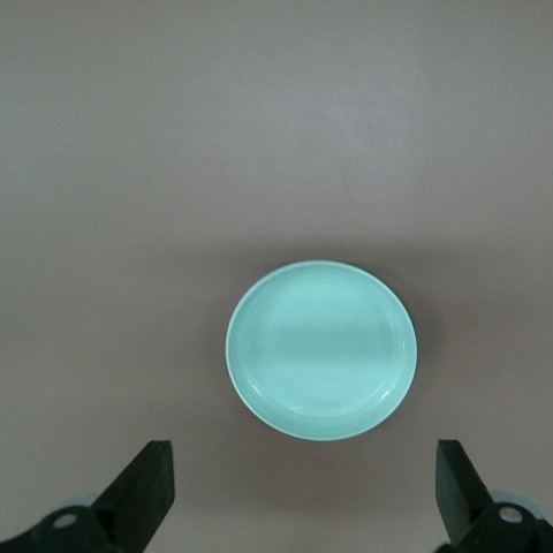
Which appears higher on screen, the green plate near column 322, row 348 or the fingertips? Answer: The green plate near column 322, row 348
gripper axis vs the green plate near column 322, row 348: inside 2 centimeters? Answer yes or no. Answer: No
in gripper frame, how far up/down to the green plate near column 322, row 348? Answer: Down 38 millimeters
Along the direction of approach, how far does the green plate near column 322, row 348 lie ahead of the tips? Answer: About 316 millimeters
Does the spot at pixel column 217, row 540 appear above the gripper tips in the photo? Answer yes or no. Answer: No
